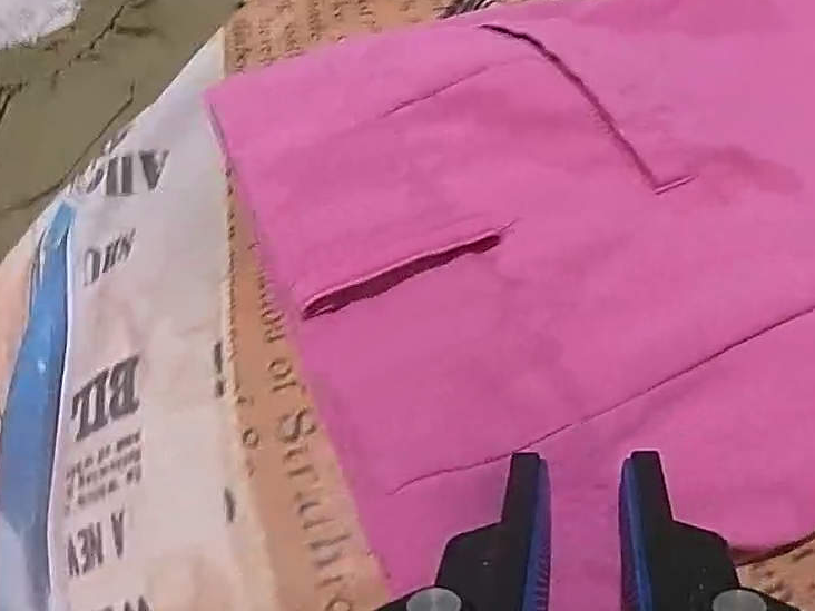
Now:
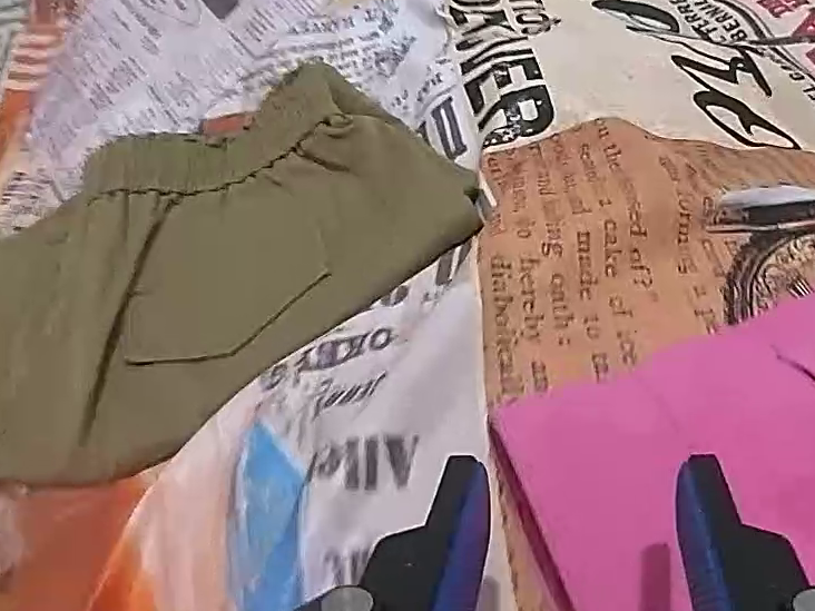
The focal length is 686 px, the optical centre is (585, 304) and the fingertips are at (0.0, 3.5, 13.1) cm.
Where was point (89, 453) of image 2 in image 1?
out of view
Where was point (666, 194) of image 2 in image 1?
out of view
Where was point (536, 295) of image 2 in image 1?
[271, 43]
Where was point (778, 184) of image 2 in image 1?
out of view
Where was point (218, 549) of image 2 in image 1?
[23, 302]
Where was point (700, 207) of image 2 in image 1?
out of view
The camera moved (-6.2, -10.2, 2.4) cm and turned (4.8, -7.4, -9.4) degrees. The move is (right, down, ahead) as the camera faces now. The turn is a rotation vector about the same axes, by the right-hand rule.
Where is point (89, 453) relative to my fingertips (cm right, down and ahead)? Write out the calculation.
In image 1: out of view, so can't triangulate
Estimated depth ≈ 24.8 cm
Right of the camera ≈ -22.7 cm
Down from the camera ≈ 6.8 cm
From the fingertips = (right, down, depth) - fingertips = (-22.7, 6.8, 24.8) - (0.0, 3.5, 13.1) = (-22.7, 3.3, 11.7) cm
Between the fingers? no
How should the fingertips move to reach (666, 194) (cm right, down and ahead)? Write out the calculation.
In image 1: out of view, so can't triangulate
Estimated depth ≈ 28.1 cm
Right of the camera = (x - centre x) × depth / focal length = (666 - 585) × 28.1 / 686 = 3.3 cm
Down from the camera = (y - centre y) × depth / focal length = (194 - 304) × 28.1 / 686 = -4.5 cm
From the fingertips = (right, down, depth) - fingertips = (3.3, -4.5, 28.1) - (0.0, 3.5, 13.1) = (3.3, -8.0, 15.0) cm
Between the fingers? no
